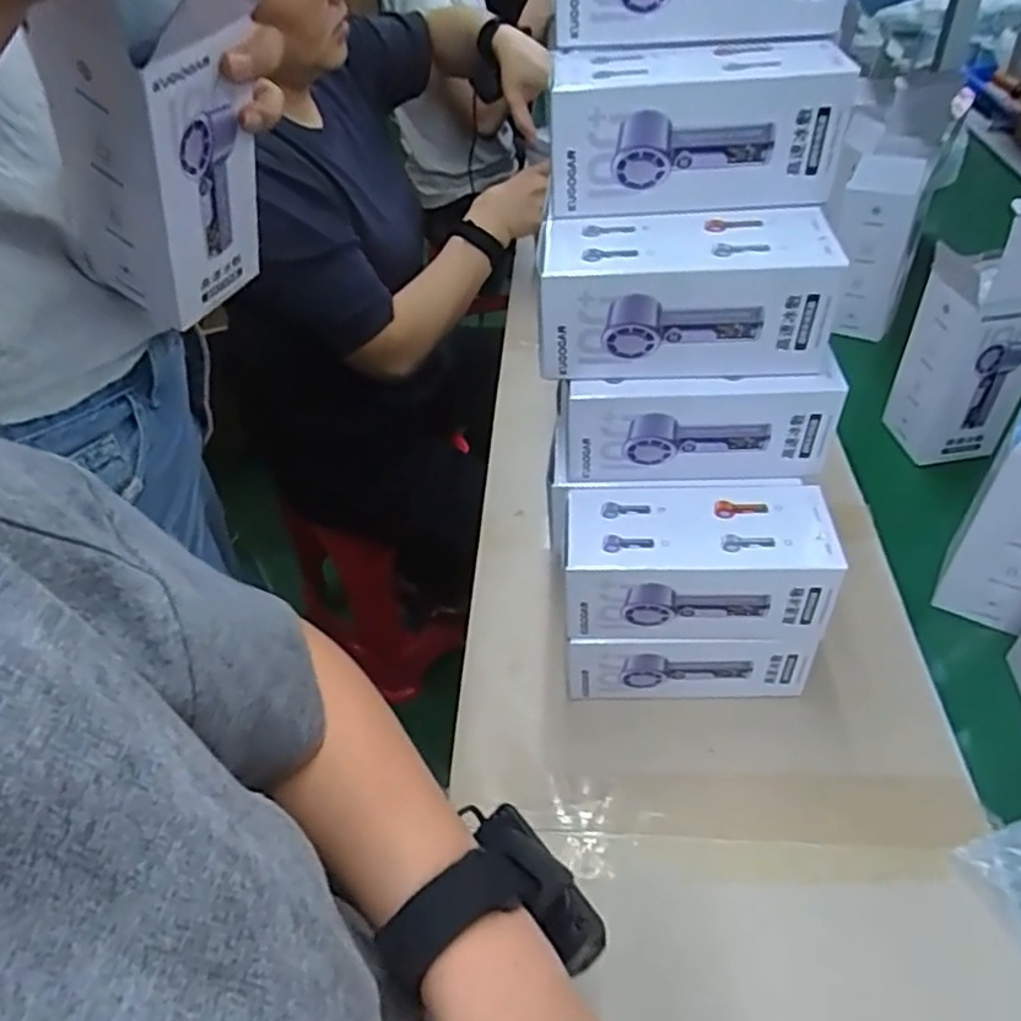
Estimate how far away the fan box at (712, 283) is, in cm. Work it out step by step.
Edges: (537, 295), (843, 289)
Actual span ≈ 18.2 cm
Span in pixels = √((843 - 537)² + (295 - 289)²) = 306 px
Focal length ≈ 730 px
Depth = focal length × actual span / span in pixels = 730 × 18.2 / 306 = 43.4 cm
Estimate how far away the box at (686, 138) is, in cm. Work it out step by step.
Edges: (549, 133), (848, 119)
Actual span ≈ 17.7 cm
Span in pixels = √((848 - 549)² + (133 - 119)²) = 299 px
Depth = focal length × actual span / span in pixels = 730 × 17.7 / 299 = 43.2 cm
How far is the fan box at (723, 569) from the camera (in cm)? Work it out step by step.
Edges: (565, 560), (846, 560)
Actual span ≈ 18.0 cm
Span in pixels = 846 - 565 = 281 px
Depth = focal length × actual span / span in pixels = 730 × 18.0 / 281 = 46.8 cm
